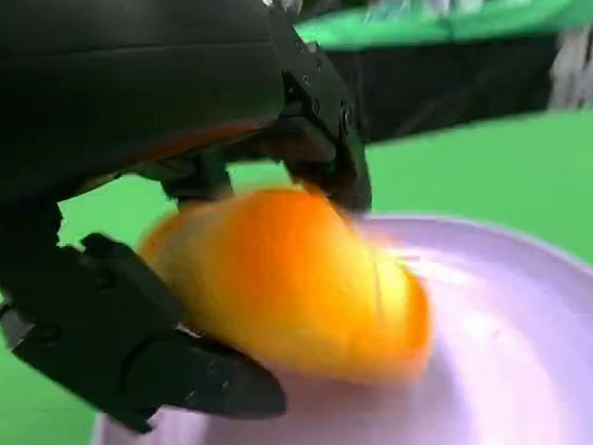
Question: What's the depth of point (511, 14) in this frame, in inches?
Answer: It's 29.9 in away.

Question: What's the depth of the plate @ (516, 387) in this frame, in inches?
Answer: It's 5.9 in away.

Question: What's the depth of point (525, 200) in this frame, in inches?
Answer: It's 10.9 in away.

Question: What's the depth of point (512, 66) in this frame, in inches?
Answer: It's 31.4 in away.

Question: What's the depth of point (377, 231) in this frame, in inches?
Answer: It's 9.6 in away.

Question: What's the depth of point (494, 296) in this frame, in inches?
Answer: It's 7.5 in away.

